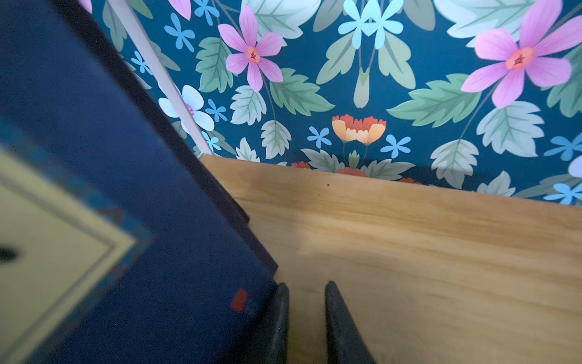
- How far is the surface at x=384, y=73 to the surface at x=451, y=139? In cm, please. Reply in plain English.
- Looks like 10.2 centimeters.
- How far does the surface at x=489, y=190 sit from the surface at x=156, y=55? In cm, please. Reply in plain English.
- Roughly 44.2 centimeters.
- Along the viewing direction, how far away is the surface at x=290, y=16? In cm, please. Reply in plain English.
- 18.9 centimeters or so.
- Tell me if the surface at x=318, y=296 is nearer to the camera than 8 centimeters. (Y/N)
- N.
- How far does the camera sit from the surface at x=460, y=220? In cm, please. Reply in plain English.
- 12.0 centimeters from the camera.
